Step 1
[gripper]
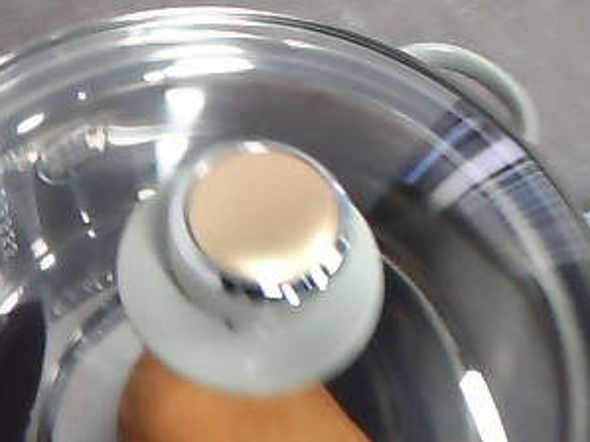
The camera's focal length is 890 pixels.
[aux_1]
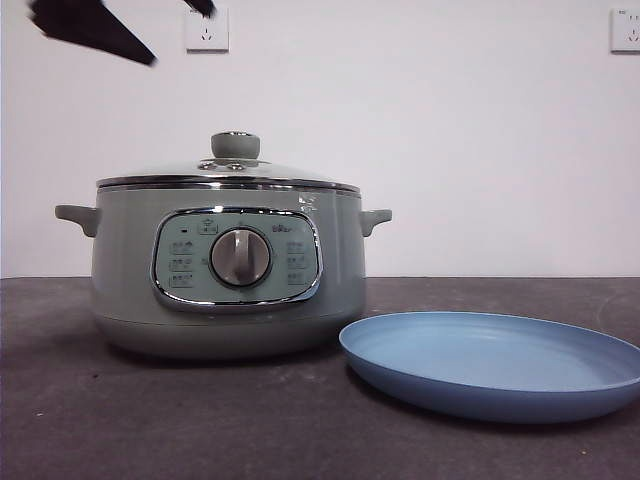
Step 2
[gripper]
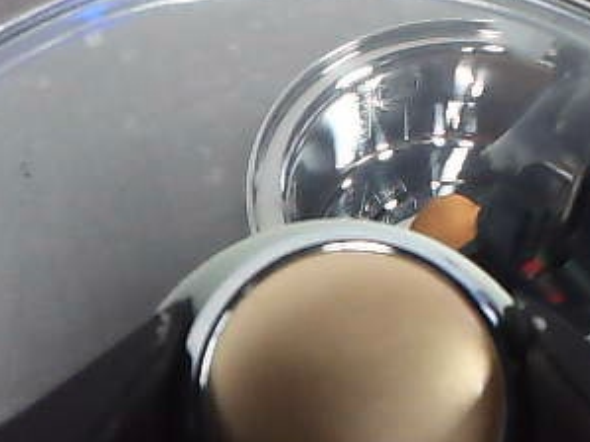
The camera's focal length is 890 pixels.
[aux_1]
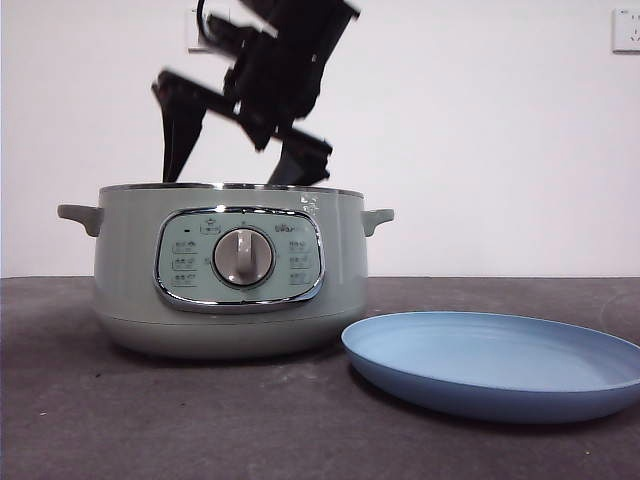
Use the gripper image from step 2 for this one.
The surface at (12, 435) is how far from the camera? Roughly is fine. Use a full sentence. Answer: The range from the camera to the surface at (12, 435) is 9 centimeters.
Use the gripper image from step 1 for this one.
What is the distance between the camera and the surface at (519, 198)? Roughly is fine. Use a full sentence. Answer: The depth at the surface at (519, 198) is 32 centimeters.
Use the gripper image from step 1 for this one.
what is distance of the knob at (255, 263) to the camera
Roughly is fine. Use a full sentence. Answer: The knob at (255, 263) appears at a camera distance of 22 centimeters.
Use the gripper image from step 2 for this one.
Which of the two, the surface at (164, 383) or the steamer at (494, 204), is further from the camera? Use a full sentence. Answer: Ranking the surface at (164, 383) and the steamer at (494, 204) by depth, the farther comes out as the steamer at (494, 204).
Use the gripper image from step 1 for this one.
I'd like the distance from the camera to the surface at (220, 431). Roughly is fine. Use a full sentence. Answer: The distance from the camera to the surface at (220, 431) is 29 centimeters.
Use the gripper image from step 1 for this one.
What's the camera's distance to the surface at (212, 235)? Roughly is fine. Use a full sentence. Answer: The surface at (212, 235) has a depth from the camera of 22 centimeters.
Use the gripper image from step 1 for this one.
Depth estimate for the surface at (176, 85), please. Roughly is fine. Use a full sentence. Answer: The surface at (176, 85) is at a depth of 33 centimeters.
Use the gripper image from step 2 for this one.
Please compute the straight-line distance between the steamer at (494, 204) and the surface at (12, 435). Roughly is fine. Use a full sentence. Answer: The surface at (12, 435) lies at a distance from the steamer at (494, 204) of about 15 centimeters.
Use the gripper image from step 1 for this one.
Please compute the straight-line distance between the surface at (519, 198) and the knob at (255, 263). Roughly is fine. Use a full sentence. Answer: The distance of the surface at (519, 198) from the knob at (255, 263) is about 14 centimeters.
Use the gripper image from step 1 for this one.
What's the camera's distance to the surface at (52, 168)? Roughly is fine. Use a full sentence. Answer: Relative to the camera, the surface at (52, 168) sits at a depth of 32 centimeters.
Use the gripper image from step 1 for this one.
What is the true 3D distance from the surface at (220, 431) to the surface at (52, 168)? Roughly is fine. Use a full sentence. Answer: The surface at (52, 168) lies at a distance from the surface at (220, 431) of about 11 centimeters.
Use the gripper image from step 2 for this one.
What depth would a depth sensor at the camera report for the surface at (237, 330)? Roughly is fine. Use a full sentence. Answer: In camera coordinates, the surface at (237, 330) has a depth of 11 centimeters.
